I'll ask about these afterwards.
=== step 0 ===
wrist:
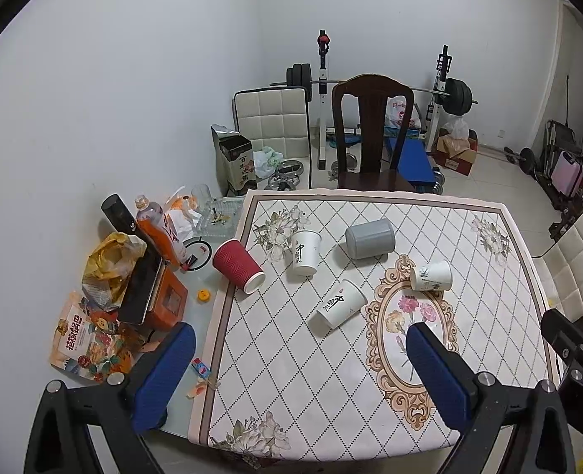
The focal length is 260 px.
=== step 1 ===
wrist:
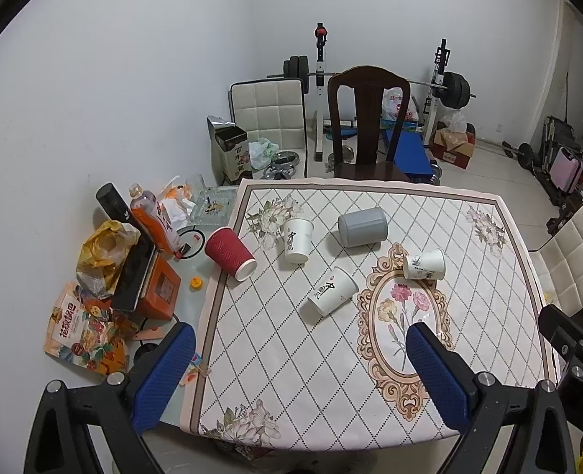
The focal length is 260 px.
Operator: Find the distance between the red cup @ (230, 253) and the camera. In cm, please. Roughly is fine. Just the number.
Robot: 56
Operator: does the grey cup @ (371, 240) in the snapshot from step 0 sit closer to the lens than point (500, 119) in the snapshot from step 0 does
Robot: Yep
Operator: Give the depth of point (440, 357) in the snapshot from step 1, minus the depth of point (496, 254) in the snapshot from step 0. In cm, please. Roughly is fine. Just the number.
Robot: -50
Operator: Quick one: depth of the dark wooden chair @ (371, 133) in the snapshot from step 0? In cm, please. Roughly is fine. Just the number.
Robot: 122
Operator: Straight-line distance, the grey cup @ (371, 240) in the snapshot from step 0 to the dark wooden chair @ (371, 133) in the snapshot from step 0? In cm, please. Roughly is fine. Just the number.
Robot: 88
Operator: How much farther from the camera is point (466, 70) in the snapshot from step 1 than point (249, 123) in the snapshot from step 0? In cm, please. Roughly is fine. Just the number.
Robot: 27
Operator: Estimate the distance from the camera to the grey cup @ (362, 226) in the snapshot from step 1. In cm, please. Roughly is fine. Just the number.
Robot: 57
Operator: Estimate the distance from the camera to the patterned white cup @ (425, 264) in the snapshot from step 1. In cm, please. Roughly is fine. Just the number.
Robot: 51
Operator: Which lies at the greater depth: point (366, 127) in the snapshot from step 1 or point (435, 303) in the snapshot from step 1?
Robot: point (366, 127) in the snapshot from step 1
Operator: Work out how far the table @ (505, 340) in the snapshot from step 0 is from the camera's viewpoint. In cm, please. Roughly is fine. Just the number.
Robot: 42
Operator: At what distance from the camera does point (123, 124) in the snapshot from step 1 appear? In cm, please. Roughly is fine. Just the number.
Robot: 55
